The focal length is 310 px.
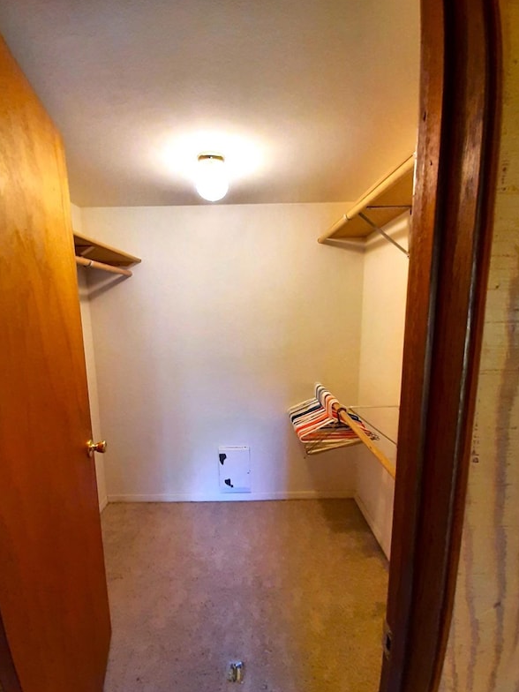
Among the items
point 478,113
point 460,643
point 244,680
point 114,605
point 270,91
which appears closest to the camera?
point 478,113

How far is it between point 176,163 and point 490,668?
1.98 m

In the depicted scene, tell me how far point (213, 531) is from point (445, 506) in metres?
2.09

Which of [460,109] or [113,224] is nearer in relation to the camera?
[460,109]

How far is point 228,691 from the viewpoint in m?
1.25

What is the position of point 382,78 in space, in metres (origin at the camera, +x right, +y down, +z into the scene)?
(0.40, -0.87, 1.02)

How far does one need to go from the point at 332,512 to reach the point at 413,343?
230cm

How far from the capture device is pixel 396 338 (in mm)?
1805

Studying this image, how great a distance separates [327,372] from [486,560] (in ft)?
6.35

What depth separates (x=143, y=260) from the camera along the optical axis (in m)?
2.24

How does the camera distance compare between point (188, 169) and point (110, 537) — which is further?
point (110, 537)

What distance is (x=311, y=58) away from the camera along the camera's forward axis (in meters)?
0.94

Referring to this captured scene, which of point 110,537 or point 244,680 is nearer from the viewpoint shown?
point 244,680

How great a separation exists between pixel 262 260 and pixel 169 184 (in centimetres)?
78

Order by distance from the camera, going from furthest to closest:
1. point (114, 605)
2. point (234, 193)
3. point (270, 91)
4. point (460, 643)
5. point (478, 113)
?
point (234, 193)
point (114, 605)
point (270, 91)
point (460, 643)
point (478, 113)

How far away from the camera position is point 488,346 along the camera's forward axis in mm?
435

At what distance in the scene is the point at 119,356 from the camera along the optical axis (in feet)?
7.67

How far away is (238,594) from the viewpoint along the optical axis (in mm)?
1681

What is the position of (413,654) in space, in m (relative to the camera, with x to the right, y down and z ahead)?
(0.26, 0.52, 0.52)

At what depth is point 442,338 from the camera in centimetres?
44

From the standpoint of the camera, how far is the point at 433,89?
0.43m

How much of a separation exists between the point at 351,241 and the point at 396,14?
1.51m

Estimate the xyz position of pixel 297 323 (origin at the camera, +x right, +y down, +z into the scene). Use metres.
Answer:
(0.28, -0.17, 2.36)
